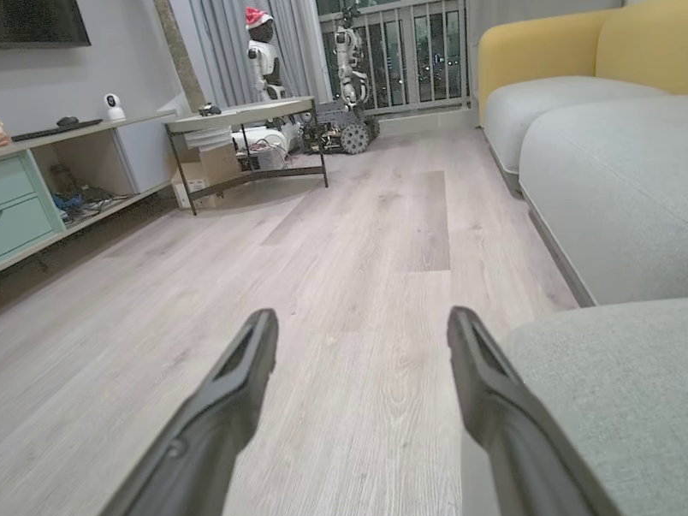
the surface at 216,204 observed depth (m) = 2.3
the surface at 369,169 depth value (m) = 2.5
the surface at 34,2 distance from lens (m) = 1.9
